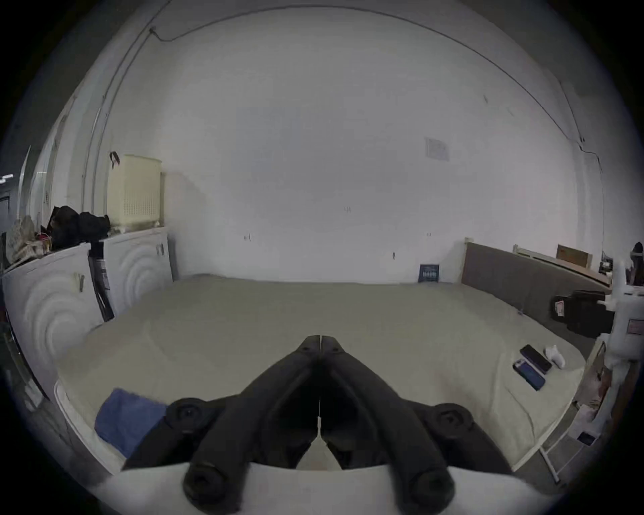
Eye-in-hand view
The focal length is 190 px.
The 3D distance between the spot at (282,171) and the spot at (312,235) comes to 18 inches.
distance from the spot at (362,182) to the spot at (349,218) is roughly 10 inches
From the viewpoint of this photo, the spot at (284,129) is 41 inches away.
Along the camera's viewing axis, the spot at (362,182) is 44 inches out.
